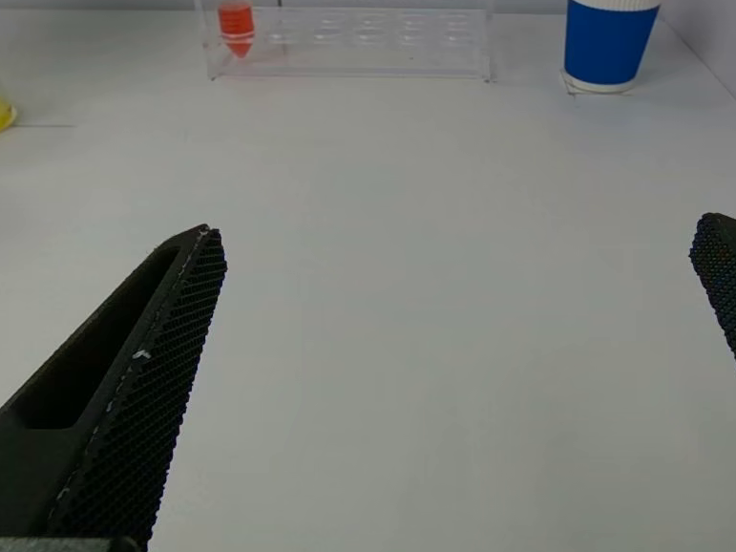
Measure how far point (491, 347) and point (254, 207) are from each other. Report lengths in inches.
6.8
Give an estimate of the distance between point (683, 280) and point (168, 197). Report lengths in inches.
11.9
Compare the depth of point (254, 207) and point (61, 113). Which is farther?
point (61, 113)
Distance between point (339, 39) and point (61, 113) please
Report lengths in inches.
9.0
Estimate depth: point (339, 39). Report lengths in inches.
21.0
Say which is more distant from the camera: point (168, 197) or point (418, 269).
point (168, 197)
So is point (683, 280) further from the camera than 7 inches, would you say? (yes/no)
Yes.
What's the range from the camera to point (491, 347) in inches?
11.3
